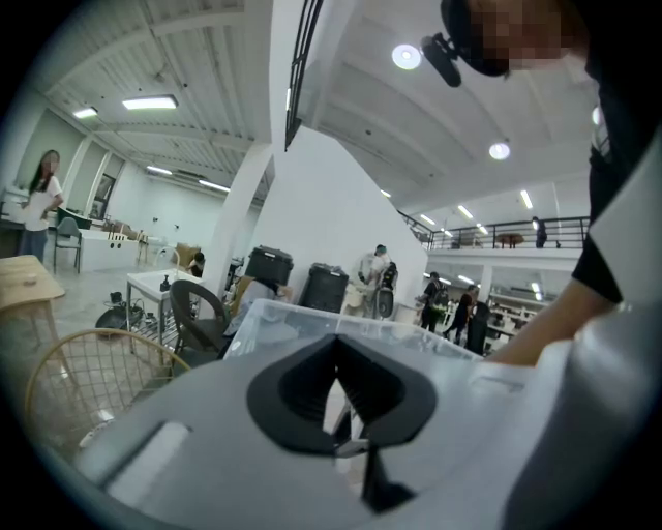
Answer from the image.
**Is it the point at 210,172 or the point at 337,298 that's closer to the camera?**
the point at 337,298

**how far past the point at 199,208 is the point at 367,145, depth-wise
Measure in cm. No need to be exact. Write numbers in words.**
one hundred forty-five centimetres

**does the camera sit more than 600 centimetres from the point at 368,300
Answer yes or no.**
no

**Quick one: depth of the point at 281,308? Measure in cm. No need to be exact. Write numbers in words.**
forty centimetres

